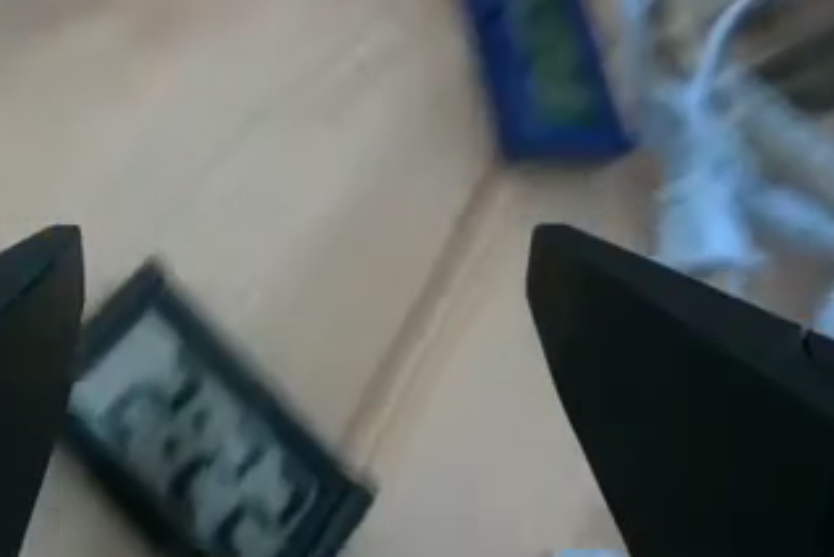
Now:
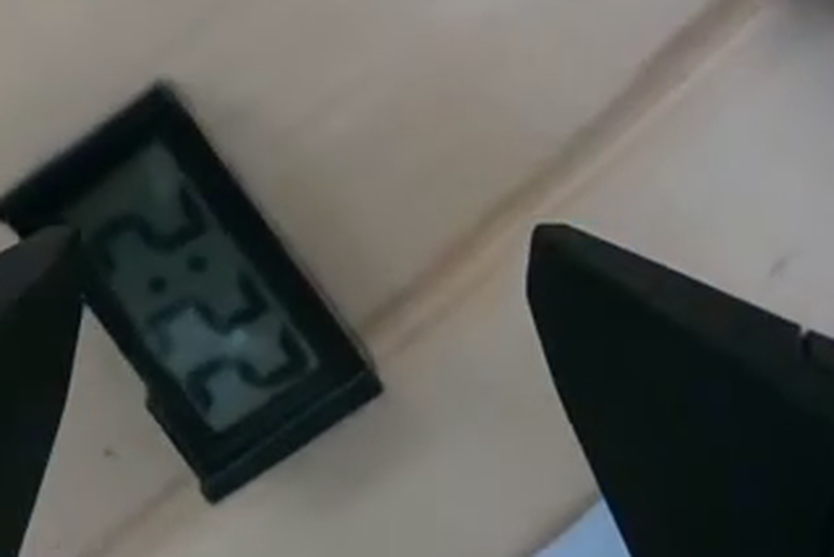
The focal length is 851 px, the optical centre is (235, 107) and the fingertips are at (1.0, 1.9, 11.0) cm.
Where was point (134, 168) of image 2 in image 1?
[136, 337]
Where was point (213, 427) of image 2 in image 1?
out of view
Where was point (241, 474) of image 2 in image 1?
out of view
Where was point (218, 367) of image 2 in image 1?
[237, 518]
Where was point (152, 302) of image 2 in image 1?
[170, 465]
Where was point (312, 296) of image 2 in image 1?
[297, 429]
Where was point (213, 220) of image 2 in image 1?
[206, 372]
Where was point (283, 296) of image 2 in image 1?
[277, 431]
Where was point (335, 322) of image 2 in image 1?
[320, 449]
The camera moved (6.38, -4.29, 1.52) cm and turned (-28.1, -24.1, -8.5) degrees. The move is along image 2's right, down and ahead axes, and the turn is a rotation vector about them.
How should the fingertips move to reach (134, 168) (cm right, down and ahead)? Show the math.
Same point in image 1: (136, 337)
Lens distortion: small
With the camera's turn undone = (136, 337) rotated by (28.1, 24.1, 8.5) degrees = (507, -83)
Shift in x = 507 - 134 = 373 px
Pixels from centre = 507 - 235 = 272 px
Depth = (focal length × move right - pixels from centre × move ahead) / shift = (851 × 6.38 - 272 × 1.52) / 373 = (5429.38 - 413.44) / 373 = 5015.94 / 373 = 13.4 cm
Right of the camera = (x - centre x) × depth / focal length = (134 - 235) × 13.4 / 851 = -1.6 cm
Down from the camera = (y - centre y) × depth / focal length = (168 - 107) × 13.4 / 851 = 1.0 cm
From the fingertips = (right, down, depth) - fingertips = (-1.6, 1.0, 13.4) - (1.0, 1.9, 11.0) = (-2.6, -0.9, 2.4) cm
Would closing now pinch that exact spot? no
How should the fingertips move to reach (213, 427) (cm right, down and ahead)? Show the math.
Same point in image 1: out of view, so can't triangulate
Depth by eye ≈ 14.0 cm
Right of the camera = (x - centre x) × depth / focal length = (213 - 235) × 14.0 / 851 = -0.4 cm
Down from the camera = (y - centre y) × depth / focal length = (427 - 107) × 14.0 / 851 = 5.3 cm
From the fingertips = (right, down, depth) - fingertips = (-0.4, 5.3, 14.0) - (1.0, 1.9, 11.0) = (-1.4, 3.4, 3.0) cm
Would closing now pinch that exact spot? no
